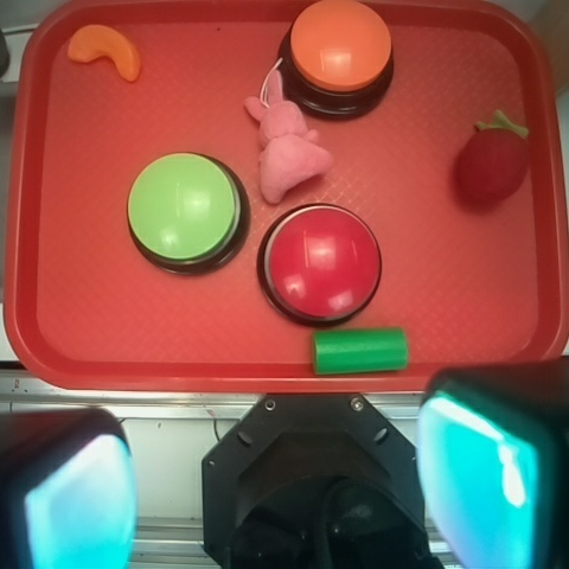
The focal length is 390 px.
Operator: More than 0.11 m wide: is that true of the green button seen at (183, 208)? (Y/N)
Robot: N
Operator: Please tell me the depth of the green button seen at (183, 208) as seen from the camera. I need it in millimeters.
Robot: 249 mm
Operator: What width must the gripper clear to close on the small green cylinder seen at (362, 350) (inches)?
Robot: 1.1 in
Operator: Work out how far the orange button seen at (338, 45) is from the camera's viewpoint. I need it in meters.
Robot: 0.259 m
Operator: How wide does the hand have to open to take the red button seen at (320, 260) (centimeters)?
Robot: 7.8 cm
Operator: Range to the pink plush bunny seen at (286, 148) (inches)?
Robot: 9.7 in
